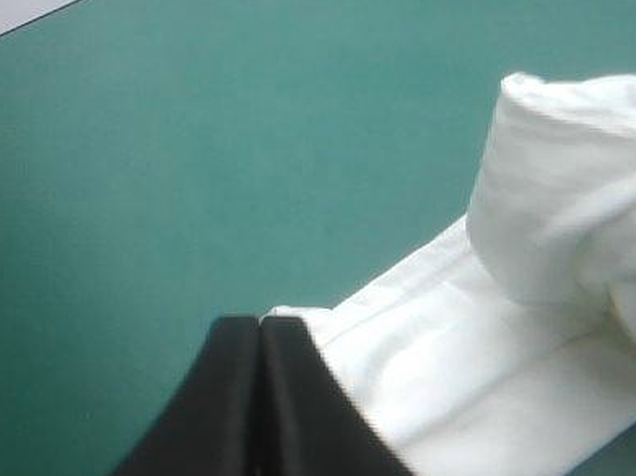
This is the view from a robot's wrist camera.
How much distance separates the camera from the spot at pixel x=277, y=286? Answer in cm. 51.1 cm
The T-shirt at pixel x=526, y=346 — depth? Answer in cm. 49.3 cm
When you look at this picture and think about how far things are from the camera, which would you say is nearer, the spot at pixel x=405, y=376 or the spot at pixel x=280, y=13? The spot at pixel x=405, y=376
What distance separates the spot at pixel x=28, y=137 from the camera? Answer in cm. 55.7 cm
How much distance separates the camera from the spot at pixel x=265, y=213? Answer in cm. 53.3 cm
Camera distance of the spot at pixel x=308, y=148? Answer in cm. 55.6 cm
